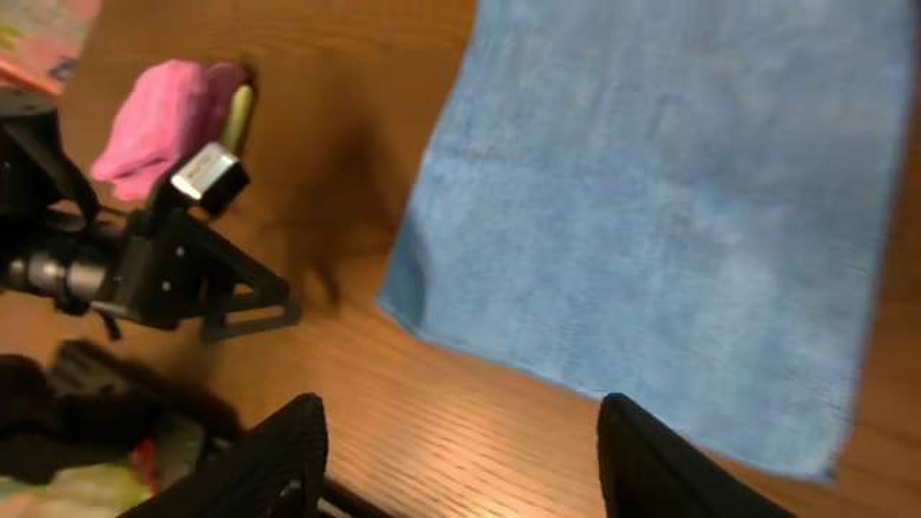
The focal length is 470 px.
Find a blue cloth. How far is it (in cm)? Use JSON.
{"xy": [638, 251], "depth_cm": 30.3}
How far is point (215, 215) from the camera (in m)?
0.346
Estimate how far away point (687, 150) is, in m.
0.305
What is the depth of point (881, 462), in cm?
22.7
